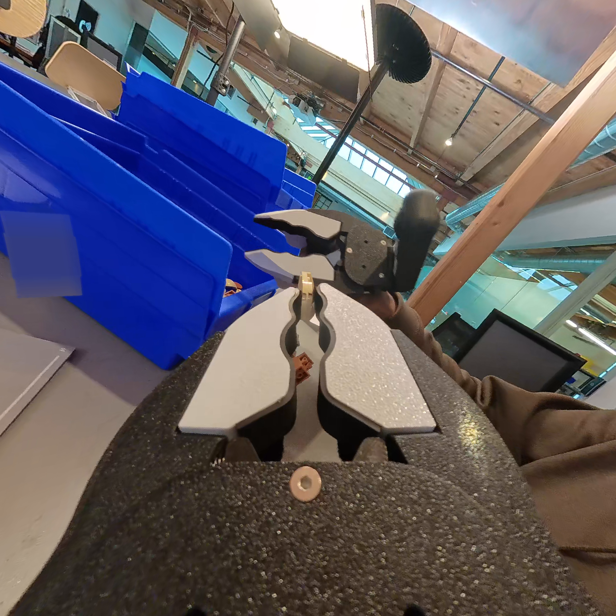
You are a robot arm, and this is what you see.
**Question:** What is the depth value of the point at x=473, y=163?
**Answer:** 445.4 centimeters

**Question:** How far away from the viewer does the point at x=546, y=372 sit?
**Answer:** 73.0 centimeters

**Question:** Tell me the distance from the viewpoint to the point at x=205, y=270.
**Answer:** 17.9 centimeters

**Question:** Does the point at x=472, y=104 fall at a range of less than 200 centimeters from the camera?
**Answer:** no

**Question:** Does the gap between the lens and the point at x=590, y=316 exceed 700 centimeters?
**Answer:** no

